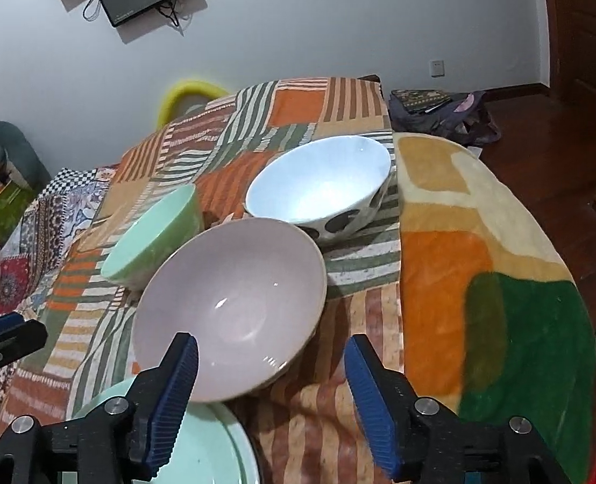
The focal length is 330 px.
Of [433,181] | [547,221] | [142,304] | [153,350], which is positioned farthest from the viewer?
[547,221]

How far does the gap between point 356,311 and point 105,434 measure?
7.77 inches

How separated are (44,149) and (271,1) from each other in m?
1.355

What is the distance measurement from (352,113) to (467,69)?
4.641 feet

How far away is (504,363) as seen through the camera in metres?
0.185

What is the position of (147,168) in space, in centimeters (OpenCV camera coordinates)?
(-35.5, -18.1, 72.6)

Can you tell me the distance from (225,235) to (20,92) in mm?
1730

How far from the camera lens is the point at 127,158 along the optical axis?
2.635 feet

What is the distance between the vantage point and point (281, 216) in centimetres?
32.4

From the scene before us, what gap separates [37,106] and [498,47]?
8.081ft

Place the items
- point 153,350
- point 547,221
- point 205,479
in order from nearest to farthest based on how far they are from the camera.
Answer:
1. point 205,479
2. point 153,350
3. point 547,221

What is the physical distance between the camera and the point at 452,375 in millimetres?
190

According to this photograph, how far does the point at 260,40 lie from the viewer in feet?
4.187

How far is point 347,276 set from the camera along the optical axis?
266 mm

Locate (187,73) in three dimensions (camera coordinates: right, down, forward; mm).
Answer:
(-481, -773, 1311)

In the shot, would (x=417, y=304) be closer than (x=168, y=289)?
Yes

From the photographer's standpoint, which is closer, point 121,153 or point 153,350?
point 153,350

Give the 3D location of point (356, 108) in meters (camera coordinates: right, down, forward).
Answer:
(0.117, -0.258, 0.604)

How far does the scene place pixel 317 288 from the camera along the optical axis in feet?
0.697

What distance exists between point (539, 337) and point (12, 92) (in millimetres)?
2024

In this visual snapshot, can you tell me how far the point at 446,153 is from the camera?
361 mm

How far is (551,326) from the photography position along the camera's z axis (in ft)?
0.639

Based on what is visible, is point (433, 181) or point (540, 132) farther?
point (540, 132)
